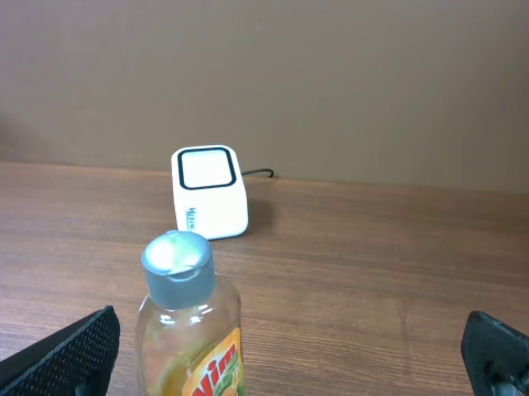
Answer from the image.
To bring the yellow bottle at 187,331 and the gripper together by moving only the yellow bottle at 187,331, which way should it go in the camera view: right or left?
A) left
B) right

B

In pixel coordinates with the origin at the top-left and y increasing downward, which has the smaller y value: the white scanner or the yellow bottle at 187,331?
A) the yellow bottle
B) the white scanner

B

Sideways bump of the white scanner with the gripper: leading edge is left or right, camera view?
A) left
B) right

A

